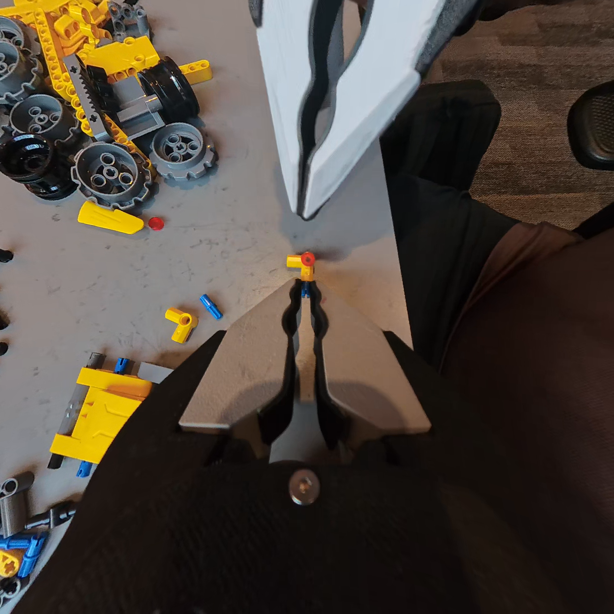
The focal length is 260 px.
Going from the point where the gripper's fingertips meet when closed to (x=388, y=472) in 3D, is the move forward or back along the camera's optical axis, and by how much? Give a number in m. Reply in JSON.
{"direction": "back", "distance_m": 0.100}

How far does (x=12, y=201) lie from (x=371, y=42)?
0.218 m

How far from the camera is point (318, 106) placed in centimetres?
10.5

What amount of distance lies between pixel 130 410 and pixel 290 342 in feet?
0.280

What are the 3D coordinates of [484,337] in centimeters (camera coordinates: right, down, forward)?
(14.0, 2.4, 20.3)

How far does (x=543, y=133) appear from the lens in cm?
104.0

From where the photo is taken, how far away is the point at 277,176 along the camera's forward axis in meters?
0.171

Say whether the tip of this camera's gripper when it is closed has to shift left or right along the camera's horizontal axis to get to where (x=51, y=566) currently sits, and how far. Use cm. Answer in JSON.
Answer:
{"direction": "left", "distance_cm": 4.3}

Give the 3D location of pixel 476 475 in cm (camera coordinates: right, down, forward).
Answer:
(3.6, 3.6, 5.5)

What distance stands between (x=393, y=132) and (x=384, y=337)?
2.001ft

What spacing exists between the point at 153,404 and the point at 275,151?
6.73 inches

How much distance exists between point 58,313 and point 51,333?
1.1 cm

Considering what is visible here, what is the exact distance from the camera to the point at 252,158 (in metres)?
0.174

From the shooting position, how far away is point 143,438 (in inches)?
2.42

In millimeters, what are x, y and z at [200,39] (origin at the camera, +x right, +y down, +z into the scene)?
(-81, -204, 196)

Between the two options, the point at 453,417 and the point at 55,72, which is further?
the point at 55,72

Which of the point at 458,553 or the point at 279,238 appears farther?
the point at 279,238

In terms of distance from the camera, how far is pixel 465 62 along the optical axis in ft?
3.657

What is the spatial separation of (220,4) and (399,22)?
0.223 m

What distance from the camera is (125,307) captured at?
14.8 cm

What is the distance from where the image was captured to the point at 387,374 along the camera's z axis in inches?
3.09

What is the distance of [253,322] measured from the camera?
0.099 metres

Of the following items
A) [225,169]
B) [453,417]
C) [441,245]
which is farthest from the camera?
[441,245]

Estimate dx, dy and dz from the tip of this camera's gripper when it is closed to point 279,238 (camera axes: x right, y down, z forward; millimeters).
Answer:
(-17, -28, 9)

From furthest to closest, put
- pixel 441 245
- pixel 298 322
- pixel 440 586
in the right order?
1. pixel 441 245
2. pixel 298 322
3. pixel 440 586

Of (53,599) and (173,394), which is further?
(173,394)

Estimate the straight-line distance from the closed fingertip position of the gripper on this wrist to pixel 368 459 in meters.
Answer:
0.108
